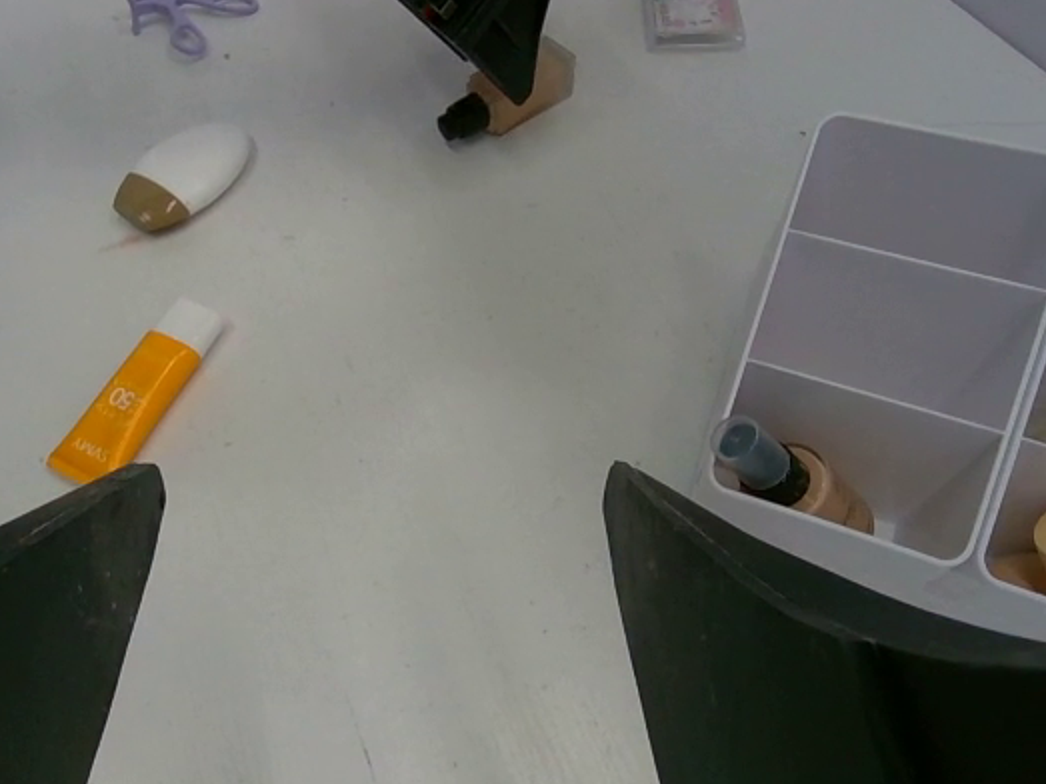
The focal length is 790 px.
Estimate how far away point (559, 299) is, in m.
0.443
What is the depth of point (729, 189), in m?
0.474
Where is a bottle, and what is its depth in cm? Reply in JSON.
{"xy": [789, 477], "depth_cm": 30.1}
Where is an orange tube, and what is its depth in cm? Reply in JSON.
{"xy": [141, 393], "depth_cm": 41.3}
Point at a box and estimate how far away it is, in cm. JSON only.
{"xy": [897, 353], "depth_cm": 33.4}
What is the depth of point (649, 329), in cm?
42.7
